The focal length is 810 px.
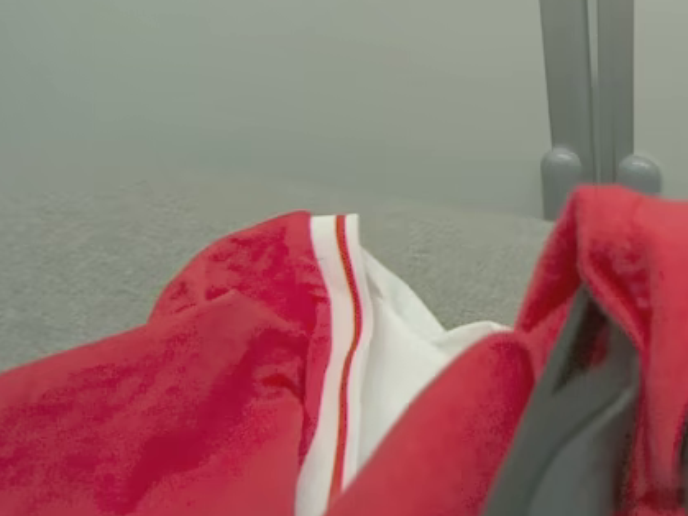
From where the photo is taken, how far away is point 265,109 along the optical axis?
0.834 m

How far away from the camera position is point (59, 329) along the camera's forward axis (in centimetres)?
38.8

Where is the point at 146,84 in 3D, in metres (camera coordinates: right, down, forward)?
(-0.185, -0.172, 0.893)

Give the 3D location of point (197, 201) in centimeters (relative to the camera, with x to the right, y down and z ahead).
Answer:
(-7.2, -3.1, 47.2)

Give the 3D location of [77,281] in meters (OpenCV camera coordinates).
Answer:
(-0.112, 0.009, 0.417)

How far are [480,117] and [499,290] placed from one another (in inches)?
15.38

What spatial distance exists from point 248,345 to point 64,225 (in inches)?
8.39

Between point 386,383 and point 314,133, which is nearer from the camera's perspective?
point 386,383

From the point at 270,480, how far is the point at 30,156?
0.369 m

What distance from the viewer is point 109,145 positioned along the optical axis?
97.1 cm

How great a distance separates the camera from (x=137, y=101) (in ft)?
2.997

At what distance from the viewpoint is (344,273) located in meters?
0.310

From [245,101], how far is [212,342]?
0.591 metres

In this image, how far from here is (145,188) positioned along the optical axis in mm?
495

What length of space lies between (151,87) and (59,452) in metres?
0.682

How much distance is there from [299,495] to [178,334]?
6.1 centimetres

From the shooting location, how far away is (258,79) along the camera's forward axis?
0.817m

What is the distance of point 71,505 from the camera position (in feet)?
0.831

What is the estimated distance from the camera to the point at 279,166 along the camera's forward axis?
34.08 inches

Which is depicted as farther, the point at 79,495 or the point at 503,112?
the point at 503,112

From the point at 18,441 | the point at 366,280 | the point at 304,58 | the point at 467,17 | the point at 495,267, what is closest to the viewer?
the point at 18,441

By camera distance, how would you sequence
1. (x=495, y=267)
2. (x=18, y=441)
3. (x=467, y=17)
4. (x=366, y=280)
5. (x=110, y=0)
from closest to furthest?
1. (x=18, y=441)
2. (x=366, y=280)
3. (x=495, y=267)
4. (x=467, y=17)
5. (x=110, y=0)

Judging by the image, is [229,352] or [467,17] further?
[467,17]
